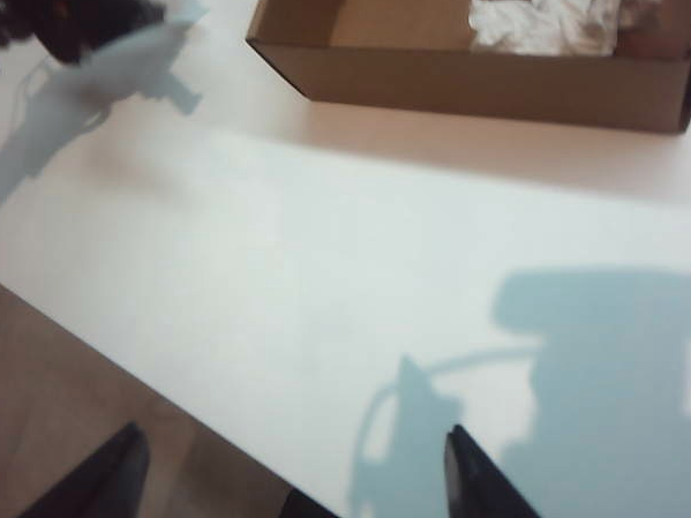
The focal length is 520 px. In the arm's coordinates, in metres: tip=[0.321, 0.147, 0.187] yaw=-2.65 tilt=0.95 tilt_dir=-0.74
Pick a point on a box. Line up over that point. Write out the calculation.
Box: pixel (358, 34)
Going straight down, the gripper lands at: (484, 430)
Offset right in the image ≈ -0.058 m
Offset up in the image ≈ 0.223 m
Image right, in the arm's axes = (cos(yaw), sin(yaw)) = (cos(-2.65), sin(-2.65)) = (-0.882, -0.472)
Image up, in the arm's axes = (-sin(yaw), cos(yaw)) = (0.472, -0.882)
Move = offset right × image right + offset up × image up = -0.058 × (-0.882, -0.472) + 0.223 × (0.472, -0.882) = (0.156, -0.169) m
Goal = tip + move = (0.321, 0.147) + (0.156, -0.169) = (0.477, -0.022) m
Length of the move = √(0.156² + (-0.169)²) = 0.230 m
Lined up before the move (within 0.02 m)? 0.230 ≥ 0.02, so no
